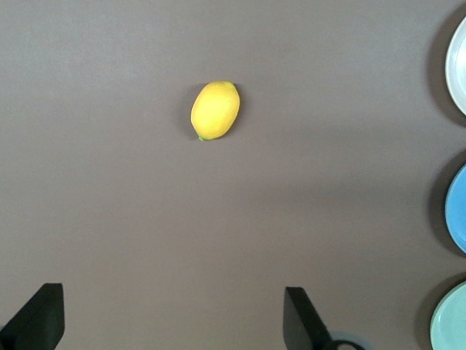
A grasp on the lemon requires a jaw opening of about 6.5cm.
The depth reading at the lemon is 51.5cm.
